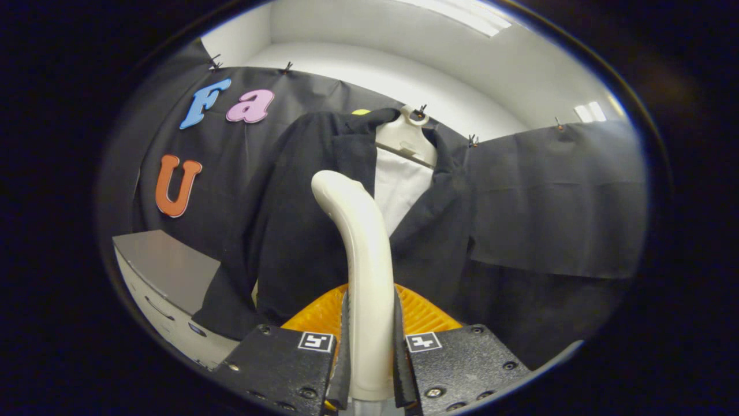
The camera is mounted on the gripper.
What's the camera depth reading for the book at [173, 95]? book not found
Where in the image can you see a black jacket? [300, 219]
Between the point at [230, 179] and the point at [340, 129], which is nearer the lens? the point at [340, 129]
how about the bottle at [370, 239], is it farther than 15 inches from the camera bottle not visible
